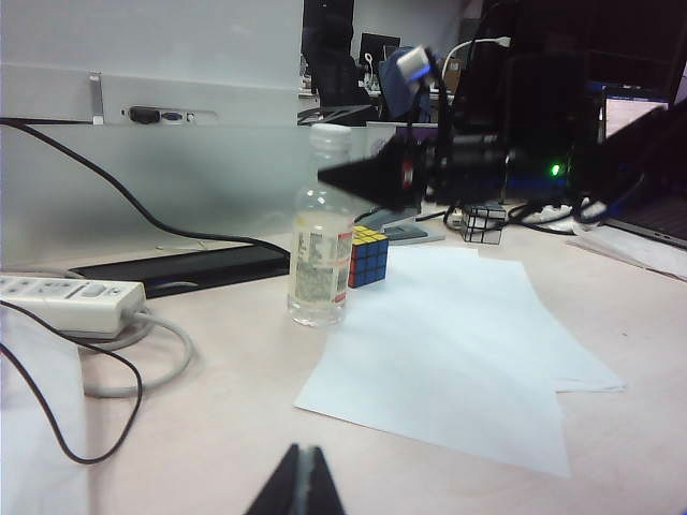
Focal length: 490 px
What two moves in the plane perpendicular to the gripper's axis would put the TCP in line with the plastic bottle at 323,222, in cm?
You'd move 2.2 cm to the left and 11.7 cm down.

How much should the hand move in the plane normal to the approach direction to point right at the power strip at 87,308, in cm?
To center the power strip at 87,308 on the tool axis, the gripper moves 22.3 cm to the left and 16.3 cm down.

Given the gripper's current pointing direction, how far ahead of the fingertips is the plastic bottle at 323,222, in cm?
36.3 cm or so.

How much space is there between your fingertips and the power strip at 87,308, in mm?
roughly 395 mm

